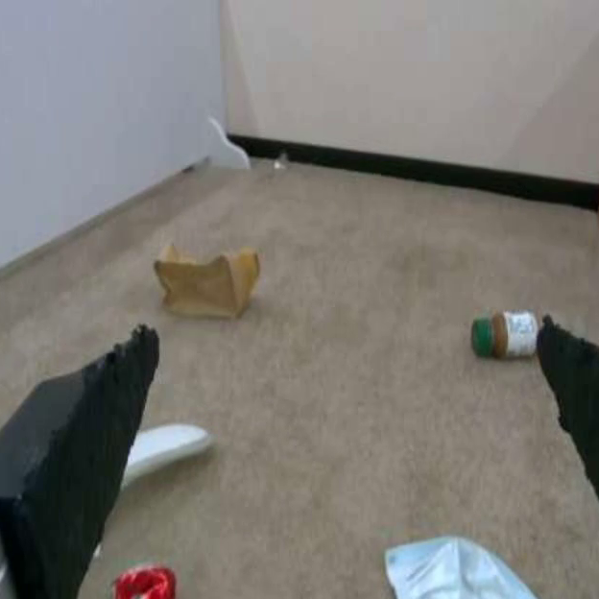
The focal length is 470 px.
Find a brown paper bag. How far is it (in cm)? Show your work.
Position in the image: (207, 280)
Edges: (158, 281), (257, 283)
Size in pixels = sqrt((257 - 158)^2 + (283 - 281)^2) = 99 px
Actual size ≈ 16.4 cm
Depth = focal length * actual size / size in pixels = 470 * 16.4 / 99 = 77.9 cm
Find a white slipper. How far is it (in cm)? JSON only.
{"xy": [164, 449], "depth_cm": 51.6}
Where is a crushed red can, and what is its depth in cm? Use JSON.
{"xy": [145, 596], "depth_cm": 38.5}
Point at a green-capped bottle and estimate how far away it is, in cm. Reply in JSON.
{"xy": [507, 334], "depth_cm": 69.8}
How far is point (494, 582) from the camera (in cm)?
42.8
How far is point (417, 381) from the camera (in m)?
0.68
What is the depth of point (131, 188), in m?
1.16
